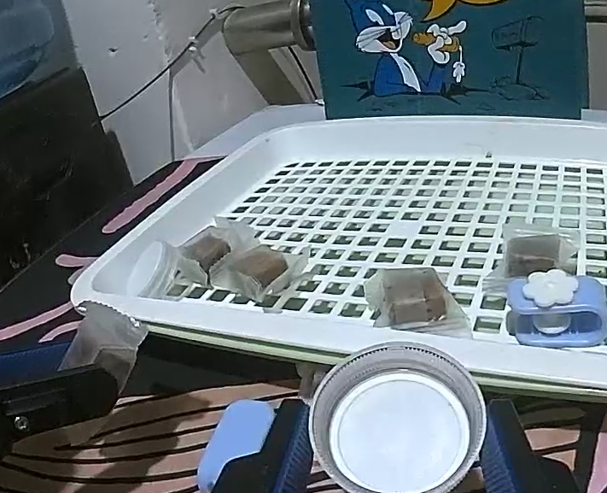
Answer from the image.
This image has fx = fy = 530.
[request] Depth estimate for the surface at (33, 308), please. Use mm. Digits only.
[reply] 341
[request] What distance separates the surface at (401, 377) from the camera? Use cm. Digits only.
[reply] 12.1
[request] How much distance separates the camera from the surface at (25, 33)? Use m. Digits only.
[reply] 0.474
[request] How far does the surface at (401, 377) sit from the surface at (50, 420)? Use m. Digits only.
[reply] 0.112
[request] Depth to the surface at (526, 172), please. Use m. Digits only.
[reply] 0.330
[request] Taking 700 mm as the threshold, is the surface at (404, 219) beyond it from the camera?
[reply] nope
